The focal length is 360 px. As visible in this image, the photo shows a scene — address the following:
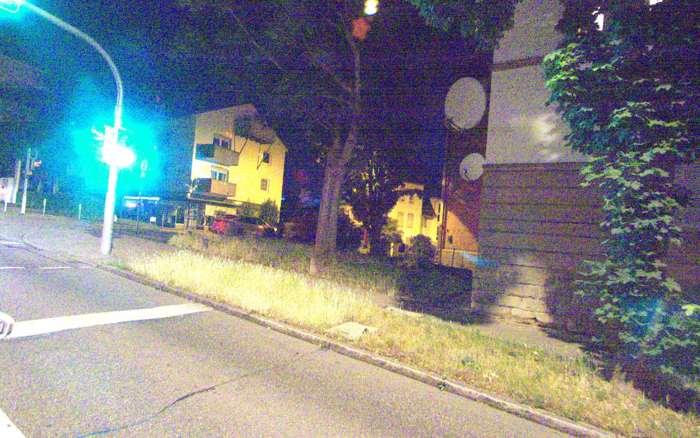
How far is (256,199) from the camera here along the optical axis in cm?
3536

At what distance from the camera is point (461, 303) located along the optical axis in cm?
793

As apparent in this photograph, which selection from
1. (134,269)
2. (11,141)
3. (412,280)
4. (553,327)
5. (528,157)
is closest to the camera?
(553,327)

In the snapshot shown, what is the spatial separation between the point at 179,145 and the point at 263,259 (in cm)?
2372

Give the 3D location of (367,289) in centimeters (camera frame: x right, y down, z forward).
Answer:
(38, 139, 857)

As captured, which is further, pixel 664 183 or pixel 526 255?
pixel 526 255

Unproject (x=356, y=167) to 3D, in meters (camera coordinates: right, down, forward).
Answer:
(0.16, -2.04, 12.41)

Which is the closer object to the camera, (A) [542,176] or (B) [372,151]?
(A) [542,176]

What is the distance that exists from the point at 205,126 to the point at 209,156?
2.64 m

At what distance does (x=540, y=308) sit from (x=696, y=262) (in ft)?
7.71

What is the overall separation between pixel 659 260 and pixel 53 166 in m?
58.5

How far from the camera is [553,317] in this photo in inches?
257

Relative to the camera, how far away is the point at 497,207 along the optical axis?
7.19 m

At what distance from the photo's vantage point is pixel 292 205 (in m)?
53.4

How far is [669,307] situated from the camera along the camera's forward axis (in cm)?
367

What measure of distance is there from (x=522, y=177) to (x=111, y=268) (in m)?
8.53

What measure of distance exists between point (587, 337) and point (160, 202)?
3297 cm

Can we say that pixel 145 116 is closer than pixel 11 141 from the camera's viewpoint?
No

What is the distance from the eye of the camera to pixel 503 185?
23.4 ft

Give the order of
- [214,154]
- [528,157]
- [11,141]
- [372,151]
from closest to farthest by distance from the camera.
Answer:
[528,157] < [372,151] < [11,141] < [214,154]

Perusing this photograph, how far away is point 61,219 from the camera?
1913cm

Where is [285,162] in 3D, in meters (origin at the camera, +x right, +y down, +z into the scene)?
(-7.12, -6.79, 38.57)

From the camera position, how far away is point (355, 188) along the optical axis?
2147 centimetres
